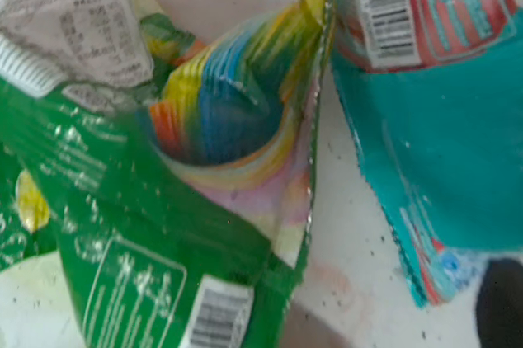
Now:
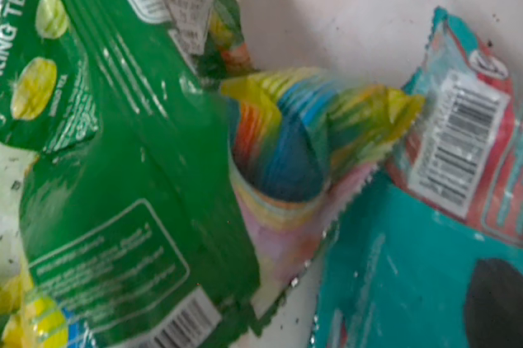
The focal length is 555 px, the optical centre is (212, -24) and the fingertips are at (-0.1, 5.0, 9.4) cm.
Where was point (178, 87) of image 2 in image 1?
[88, 133]
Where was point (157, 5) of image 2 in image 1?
[47, 76]
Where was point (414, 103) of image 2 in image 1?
out of view
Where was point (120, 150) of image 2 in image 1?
[78, 210]
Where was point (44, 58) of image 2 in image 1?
[27, 169]
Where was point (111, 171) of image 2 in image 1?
[78, 230]
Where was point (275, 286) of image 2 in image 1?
[291, 231]
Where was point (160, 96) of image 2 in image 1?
[82, 149]
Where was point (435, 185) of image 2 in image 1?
[388, 50]
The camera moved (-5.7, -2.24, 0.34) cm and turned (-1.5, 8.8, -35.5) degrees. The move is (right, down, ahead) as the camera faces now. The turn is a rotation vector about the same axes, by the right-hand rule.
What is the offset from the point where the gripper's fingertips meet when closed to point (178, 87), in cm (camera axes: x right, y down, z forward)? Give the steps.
In image 1: (88, 133)
Lens distortion: small
Without the rotation = (88, 133) rotated by (1.5, -8.8, 35.5) degrees = (-68, -6)
Disparity in x = -68 - 178 = -246 px
Pixels from centre = -68 - 212 = -280 px
Depth = (focal length * move right - pixels from centre * move ahead) / disparity = (555 * (-5.7) - (-280) * 0.34) / (-246) = (-3163.5 - (-95.2)) / (-246) = -3068.3 / (-246) = 12.5 cm
Right of the camera ≈ -0.8 cm
Down from the camera ≈ 2.3 cm
Offset = (right, down, depth) - fingertips = (-0.8, 2.3, 12.5) - (-0.1, 5.0, 9.4) = (-0.7, -2.7, 3.1) cm
Is that point where the fingertips would close? no
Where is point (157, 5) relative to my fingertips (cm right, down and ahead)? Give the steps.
In image 1: (47, 76)
Lens distortion: small
Without the rotation = (47, 76) rotated by (1.5, -8.8, 35.5) degrees = (-71, -80)
Disparity in x = -71 - 157 = -228 px
Pixels from centre = -71 - 212 = -283 px
Depth = (focal length * move right - pixels from centre * move ahead) / disparity = (555 * (-5.7) - (-283) * 0.34) / (-228) = (-3163.5 - (-96.22)) / (-228) = -3067.28 / (-228) = 13.5 cm
Right of the camera = (x - centre x) * depth / focal length = (157 - 212) * 13.5 / 555 = -1.3 cm
Down from the camera = (y - centre y) * depth / focal length = (5 - (-24)) * 13.5 / 555 = 0.7 cm
Offset = (right, down, depth) - fingertips = (-1.3, 0.7, 13.5) - (-0.1, 5.0, 9.4) = (-1.2, -4.3, 4.1) cm
Is that point where the fingertips would close? no
